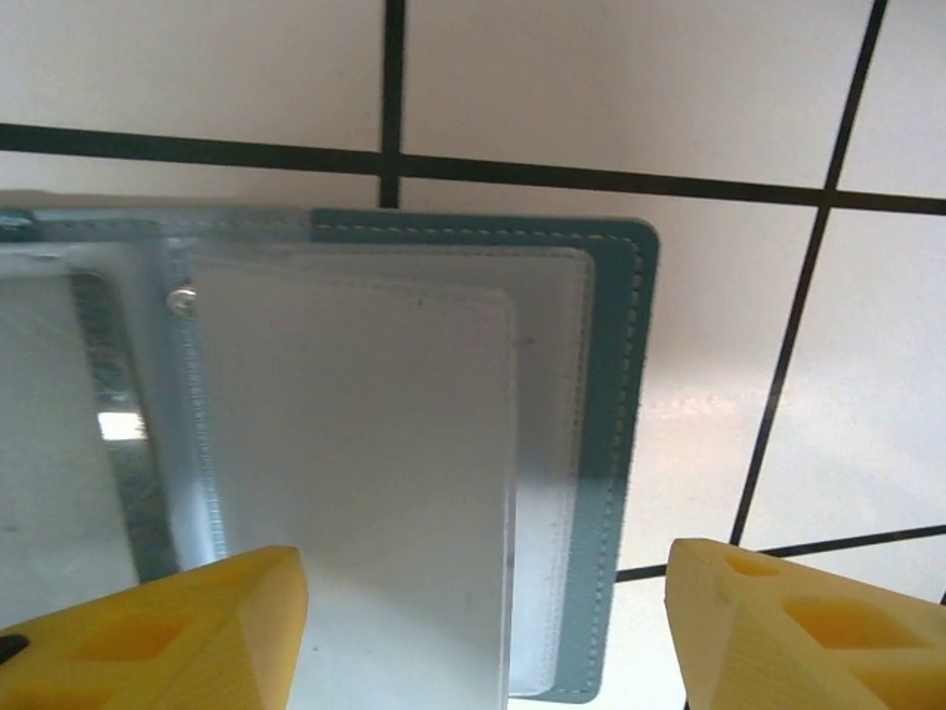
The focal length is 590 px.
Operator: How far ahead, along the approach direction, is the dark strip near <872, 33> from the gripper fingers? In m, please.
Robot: Looks like 0.071 m.
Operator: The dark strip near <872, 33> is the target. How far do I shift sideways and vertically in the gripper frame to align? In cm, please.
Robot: It's 8.1 cm to the right and 8.0 cm up.
